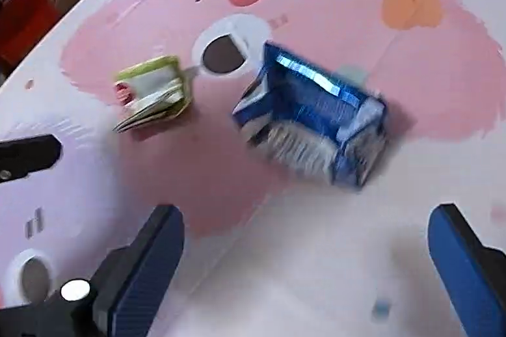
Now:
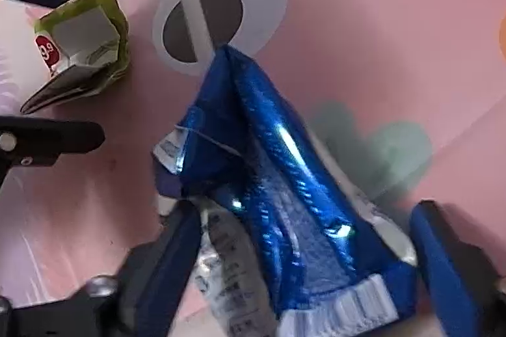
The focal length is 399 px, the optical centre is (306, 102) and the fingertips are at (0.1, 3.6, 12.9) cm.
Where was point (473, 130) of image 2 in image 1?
[382, 58]
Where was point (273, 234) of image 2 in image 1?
[317, 119]
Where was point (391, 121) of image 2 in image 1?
[342, 66]
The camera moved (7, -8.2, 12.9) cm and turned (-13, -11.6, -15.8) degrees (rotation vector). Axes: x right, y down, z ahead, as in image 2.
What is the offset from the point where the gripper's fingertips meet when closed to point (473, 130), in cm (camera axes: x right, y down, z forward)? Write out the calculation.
In image 1: (382, 58)
Lens distortion: noticeable, but triangulation still works here
With the camera's turn undone = (382, 58) rotated by (13, 11.6, 15.8) degrees = (499, -5)
Parallax in y = -5 - 130 = -135 px
Pixels from centre = -5 - 102 = -107 px
Depth = (focal length · move down - pixels from centre · move ahead) / parallax = (399 · (-8.2) - (-107) · 12.9) / (-135) = (-3271.8 - (-1380.3)) / (-135) = -1891.5 / (-135) = 14.0 cm
Right of the camera ≈ 6.3 cm
Down from the camera ≈ 1.0 cm
From the fingertips = (right, down, depth) - fingertips = (6.3, 1.0, 14.0) - (0.1, 3.6, 12.9) = (6.2, -2.6, 1.1) cm
Would closing now pinch that exact spot? no
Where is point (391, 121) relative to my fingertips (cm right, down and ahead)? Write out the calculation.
In image 1: (342, 66)
Lens distortion: small
With the camera's turn undone = (342, 66) rotated by (13, 11.6, 15.8) degrees = (452, -7)
Parallax in y = -7 - 121 = -128 px
Pixels from centre = -7 - 102 = -109 px
Depth = (focal length · move down - pixels from centre · move ahead) / parallax = (399 · (-8.2) - (-109) · 12.9) / (-128) = (-3271.8 - (-1406.1)) / (-128) = -1865.7 / (-128) = 14.6 cm
Right of the camera = (x - centre x) · depth / focal length = (391 - 306) · 14.6 / 399 = 3.1 cm
Down from the camera = (y - centre y) · depth / focal length = (121 - 102) · 14.6 / 399 = 0.7 cm
From the fingertips = (right, down, depth) - fingertips = (3.1, 0.7, 14.6) - (0.1, 3.6, 12.9) = (3.0, -2.9, 1.7) cm
Would closing now pinch that exact spot? no
